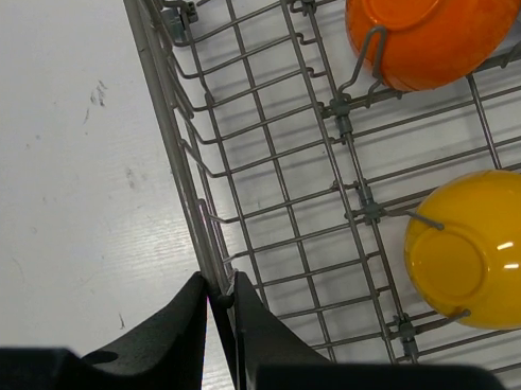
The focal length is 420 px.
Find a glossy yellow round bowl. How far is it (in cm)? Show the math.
Location: (501, 262)
Endpoints: (491, 171), (491, 328)
Size in pixels = 328 - 171 = 157 px
Actual size ~ 9.7 cm
Distance = focal length * actual size / size in pixels = 420 * 9.7 / 157 = 25.9 cm
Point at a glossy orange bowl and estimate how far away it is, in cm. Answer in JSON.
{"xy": [445, 20], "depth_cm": 25.0}
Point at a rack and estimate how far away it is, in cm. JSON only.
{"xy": [308, 158], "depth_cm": 36.7}
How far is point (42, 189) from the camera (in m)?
0.395
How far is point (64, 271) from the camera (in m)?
0.390
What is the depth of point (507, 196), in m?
0.244
